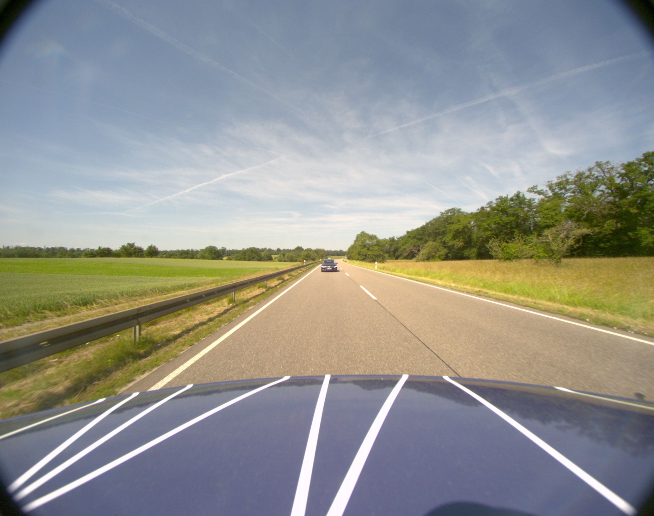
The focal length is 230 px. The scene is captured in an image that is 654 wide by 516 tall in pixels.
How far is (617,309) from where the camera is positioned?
22.3ft

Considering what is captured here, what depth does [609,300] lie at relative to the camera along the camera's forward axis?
7837mm

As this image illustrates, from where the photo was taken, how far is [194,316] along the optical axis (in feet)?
24.2

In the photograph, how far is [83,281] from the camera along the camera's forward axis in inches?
999

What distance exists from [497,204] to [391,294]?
236 feet

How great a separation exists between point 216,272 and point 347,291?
4608 cm

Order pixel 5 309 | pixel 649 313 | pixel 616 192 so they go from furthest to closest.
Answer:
1. pixel 616 192
2. pixel 5 309
3. pixel 649 313

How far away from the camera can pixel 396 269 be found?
27799 millimetres

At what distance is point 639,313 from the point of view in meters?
6.24

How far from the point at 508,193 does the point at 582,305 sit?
76.4 metres

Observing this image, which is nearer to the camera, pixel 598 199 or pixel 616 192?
pixel 616 192

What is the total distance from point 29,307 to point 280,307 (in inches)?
556

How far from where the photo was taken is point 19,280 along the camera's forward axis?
25.4 metres

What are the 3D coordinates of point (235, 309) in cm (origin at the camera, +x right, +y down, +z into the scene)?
(-300, 157, 738)

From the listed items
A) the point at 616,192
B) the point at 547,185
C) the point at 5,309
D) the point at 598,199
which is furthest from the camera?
the point at 547,185

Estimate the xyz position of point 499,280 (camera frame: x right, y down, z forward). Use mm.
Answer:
(8578, 1010, 11469)

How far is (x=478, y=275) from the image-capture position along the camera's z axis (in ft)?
49.4

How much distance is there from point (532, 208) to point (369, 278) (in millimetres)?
67696

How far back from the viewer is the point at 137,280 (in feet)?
95.8

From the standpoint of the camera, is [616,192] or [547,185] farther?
[547,185]

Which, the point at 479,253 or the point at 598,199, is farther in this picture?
the point at 479,253

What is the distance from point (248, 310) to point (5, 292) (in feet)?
75.3

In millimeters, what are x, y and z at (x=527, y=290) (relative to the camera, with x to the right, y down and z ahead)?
(8081, 1201, 9294)
